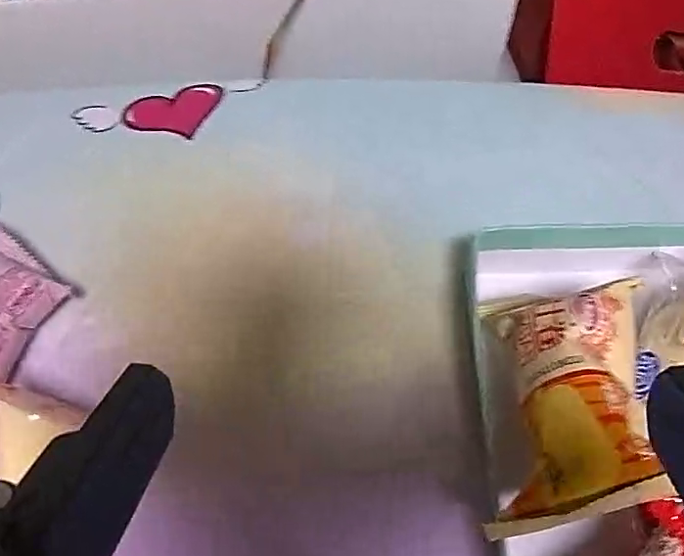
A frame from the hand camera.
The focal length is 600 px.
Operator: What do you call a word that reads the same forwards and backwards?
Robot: It's called a palindrome.
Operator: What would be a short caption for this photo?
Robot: Gripper over a table with packaged snacks
Operator: Tell me which of the spot at pixel (606, 353) and the spot at pixel (210, 33) is more distant from the lens. Reply in plain English.
Robot: The spot at pixel (210, 33), I'd say.
Operator: Report the depth value at the point at (27, 427). Reply in plain English.
Robot: It's about 18.7 centimetres away.
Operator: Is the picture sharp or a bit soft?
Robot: It's a bit soft, with fine details and small print smeared.
Operator: Give me the direct distance from the point at (27, 427) to the spot at pixel (576, 135). Reply in plain English.
Robot: Approximately 31.1 centimetres.
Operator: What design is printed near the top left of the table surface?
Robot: A pinkish-red heart with small white wings.
